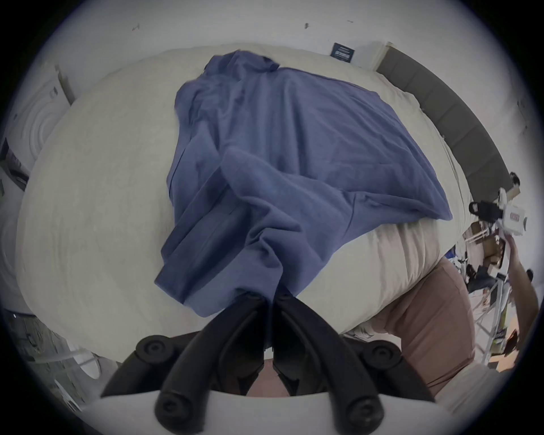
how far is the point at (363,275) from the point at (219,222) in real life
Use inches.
6.9

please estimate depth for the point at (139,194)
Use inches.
5.8

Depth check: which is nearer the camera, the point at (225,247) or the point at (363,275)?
point at (225,247)

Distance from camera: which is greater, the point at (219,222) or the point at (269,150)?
point at (269,150)

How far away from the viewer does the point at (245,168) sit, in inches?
5.2

